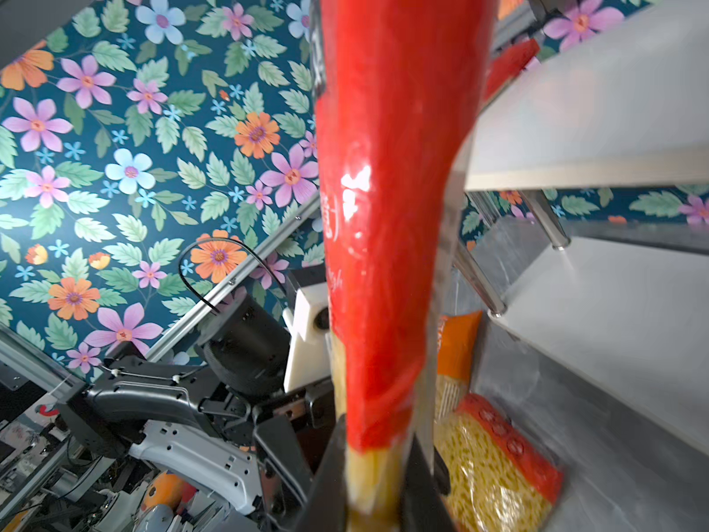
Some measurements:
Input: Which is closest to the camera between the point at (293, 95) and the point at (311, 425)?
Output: the point at (311, 425)
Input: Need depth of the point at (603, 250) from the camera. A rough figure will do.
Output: 17 inches
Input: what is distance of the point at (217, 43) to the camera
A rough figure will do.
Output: 26 inches
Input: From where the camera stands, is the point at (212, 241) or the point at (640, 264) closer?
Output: the point at (640, 264)
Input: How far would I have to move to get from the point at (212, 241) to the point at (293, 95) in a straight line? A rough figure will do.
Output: 15 inches
